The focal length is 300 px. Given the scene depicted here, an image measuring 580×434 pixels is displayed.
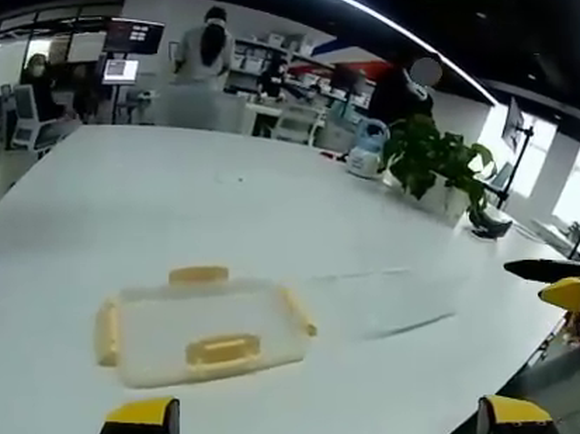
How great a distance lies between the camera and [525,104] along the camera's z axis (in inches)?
177.26

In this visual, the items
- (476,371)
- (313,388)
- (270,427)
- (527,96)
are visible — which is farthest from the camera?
(527,96)

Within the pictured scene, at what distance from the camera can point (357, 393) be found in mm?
219

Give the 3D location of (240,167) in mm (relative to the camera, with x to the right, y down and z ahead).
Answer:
(-128, -127, 757)

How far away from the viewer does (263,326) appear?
0.890ft

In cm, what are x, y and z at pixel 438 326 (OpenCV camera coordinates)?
(19.2, 14.0, 33.5)

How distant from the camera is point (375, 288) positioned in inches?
15.23

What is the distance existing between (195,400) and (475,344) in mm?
347

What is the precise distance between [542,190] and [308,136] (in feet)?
15.45

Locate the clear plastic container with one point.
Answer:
(200, 332)

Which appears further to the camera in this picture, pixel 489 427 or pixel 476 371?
pixel 476 371

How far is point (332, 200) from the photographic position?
0.69 meters

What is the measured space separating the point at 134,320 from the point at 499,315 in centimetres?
53.6

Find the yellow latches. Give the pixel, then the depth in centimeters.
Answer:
(223,346), 20.4 centimeters

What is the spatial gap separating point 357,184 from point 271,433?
2.702 feet

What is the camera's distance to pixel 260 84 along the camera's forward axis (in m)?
4.74

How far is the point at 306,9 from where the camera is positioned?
15.805ft

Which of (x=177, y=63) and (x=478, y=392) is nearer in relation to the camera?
(x=478, y=392)

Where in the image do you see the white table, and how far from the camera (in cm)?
(363, 246), 50.2 cm

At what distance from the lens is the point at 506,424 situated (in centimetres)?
5.9
